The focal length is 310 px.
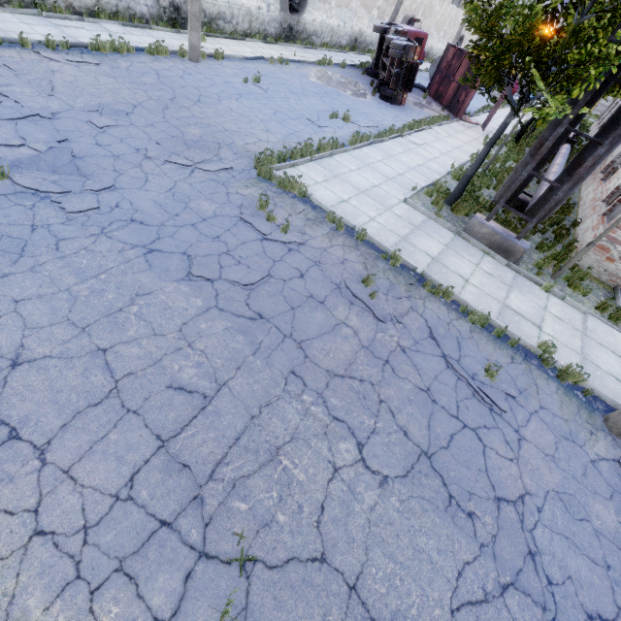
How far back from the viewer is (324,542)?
349 centimetres

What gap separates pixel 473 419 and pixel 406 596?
278cm

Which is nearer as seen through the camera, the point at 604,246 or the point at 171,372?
the point at 171,372

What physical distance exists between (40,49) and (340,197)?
10.6 m

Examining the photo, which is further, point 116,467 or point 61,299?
point 61,299

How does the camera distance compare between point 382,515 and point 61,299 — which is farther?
point 61,299

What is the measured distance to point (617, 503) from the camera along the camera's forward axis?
4895 millimetres

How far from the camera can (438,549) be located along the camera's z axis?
3.77 meters

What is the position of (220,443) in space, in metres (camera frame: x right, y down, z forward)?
(-1.11, 1.64, 3.82)

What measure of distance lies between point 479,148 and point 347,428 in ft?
62.6

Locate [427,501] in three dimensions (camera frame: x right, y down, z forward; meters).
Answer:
(1.54, 2.52, 4.10)

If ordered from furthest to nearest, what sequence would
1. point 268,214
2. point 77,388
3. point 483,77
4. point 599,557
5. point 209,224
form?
point 483,77 → point 268,214 → point 209,224 → point 599,557 → point 77,388

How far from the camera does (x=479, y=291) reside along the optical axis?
25.6 ft

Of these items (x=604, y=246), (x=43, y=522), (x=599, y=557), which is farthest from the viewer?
(x=604, y=246)

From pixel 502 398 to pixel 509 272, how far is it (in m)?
4.82

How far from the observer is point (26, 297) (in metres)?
4.39

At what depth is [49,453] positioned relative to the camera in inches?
131

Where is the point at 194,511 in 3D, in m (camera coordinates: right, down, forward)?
(-1.24, 2.15, 3.32)

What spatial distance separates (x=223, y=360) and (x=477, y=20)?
10.4m

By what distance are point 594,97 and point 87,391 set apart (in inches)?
455

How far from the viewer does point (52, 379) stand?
12.5 feet

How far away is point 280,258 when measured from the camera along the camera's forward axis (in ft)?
21.3

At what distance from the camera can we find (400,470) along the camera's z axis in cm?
427
